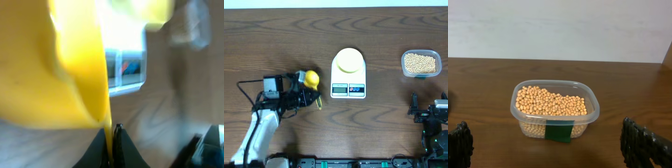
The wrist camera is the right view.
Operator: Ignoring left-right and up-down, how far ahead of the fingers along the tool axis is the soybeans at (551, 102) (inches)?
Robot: Depth-wise, along the approach, the soybeans at (551, 102) lies in front of the fingers by 7.2 in.
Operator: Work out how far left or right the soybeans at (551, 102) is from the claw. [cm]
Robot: I need to move sideways to line up with the soybeans at (551, 102), and the move is 1.6 cm right.
